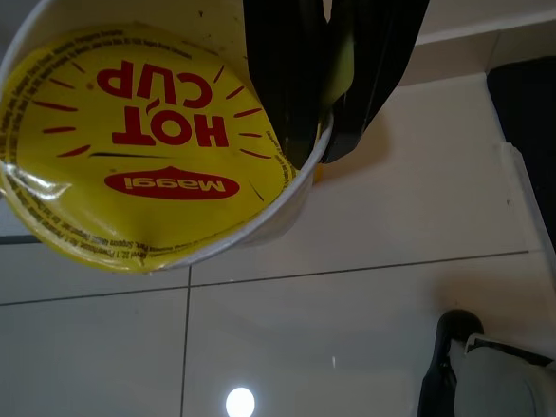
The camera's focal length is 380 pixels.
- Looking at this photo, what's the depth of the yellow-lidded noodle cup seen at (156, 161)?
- That's 4.6 in.
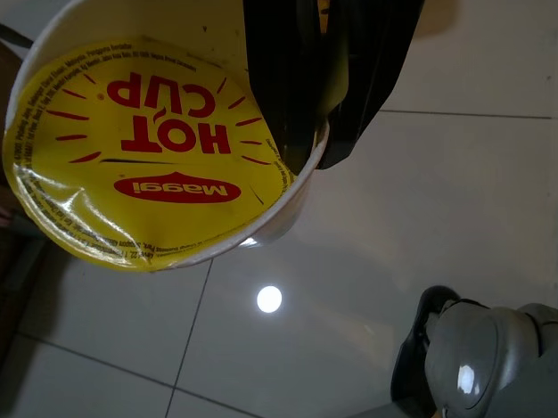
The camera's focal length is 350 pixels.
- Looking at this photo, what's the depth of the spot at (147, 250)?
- That's 3.5 in.
